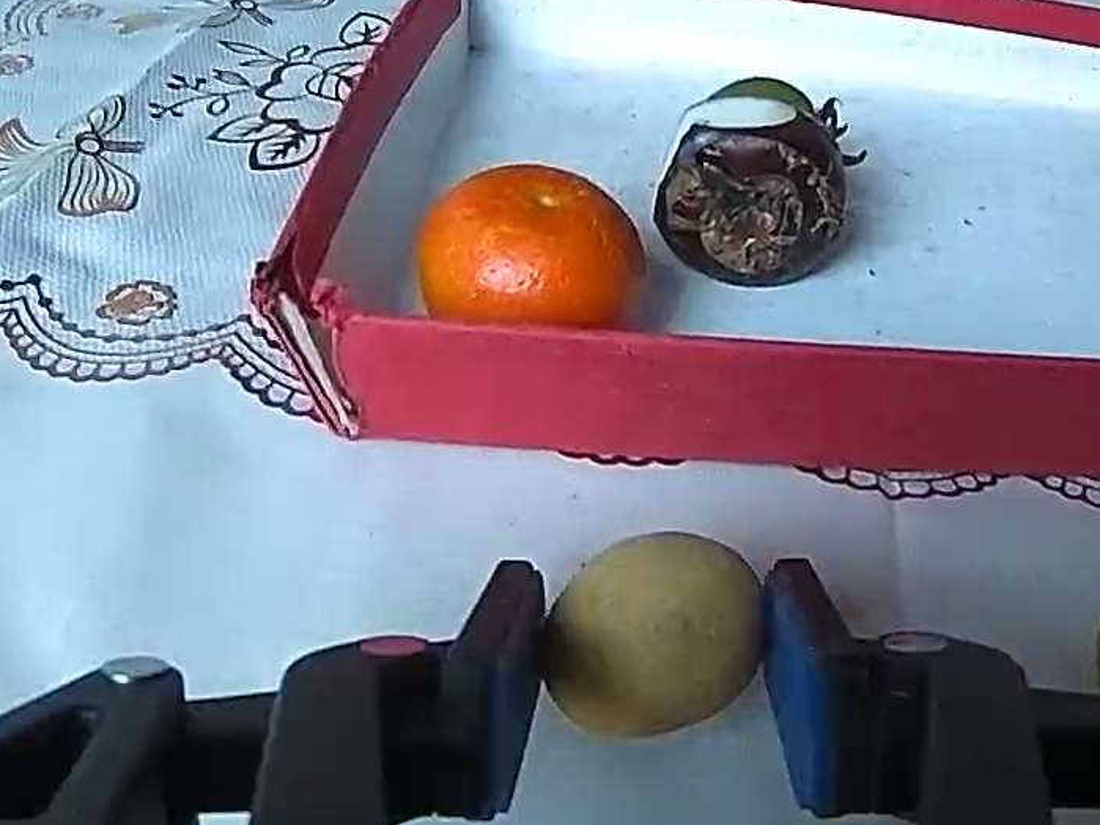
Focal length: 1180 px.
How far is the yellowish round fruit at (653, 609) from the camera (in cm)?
15.1
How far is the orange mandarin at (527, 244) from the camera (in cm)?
22.8
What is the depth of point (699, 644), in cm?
14.1
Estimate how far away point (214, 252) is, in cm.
26.3
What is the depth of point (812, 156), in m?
0.251
